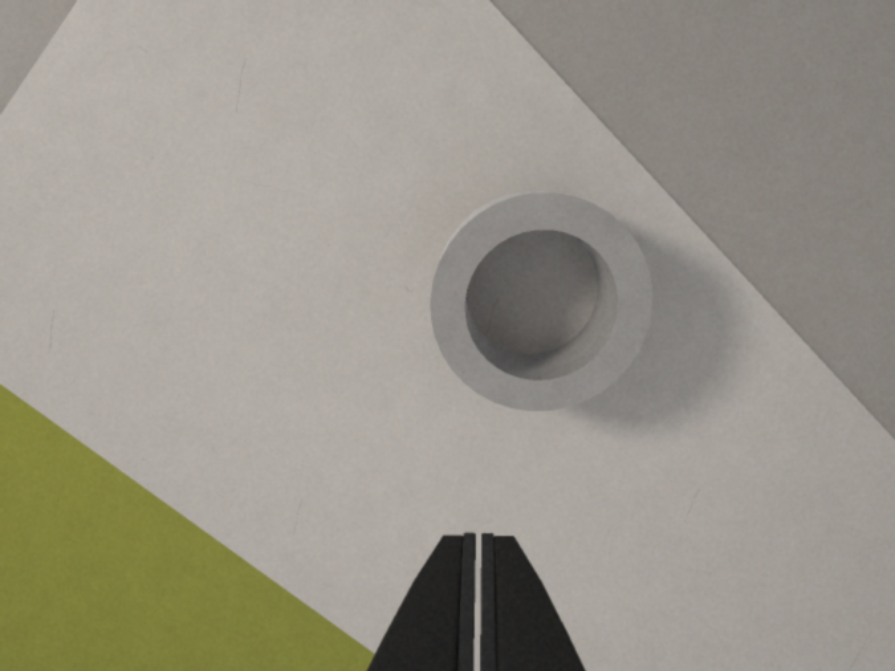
you're the gripper. is the roll of tape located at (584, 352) less than 6.3 inches from your fingertips? Reply YES or NO.
NO.
How far must the end effector move forward until its tips are level with point (504, 354), in inches?
8.5 inches.
Would the tool's pointing direction hit within 1 inch of point (504, 354)? Reply YES or NO.
NO.
whats the distance gripper tips -> point (562, 394)
(Unit: inches)
7.9 inches.
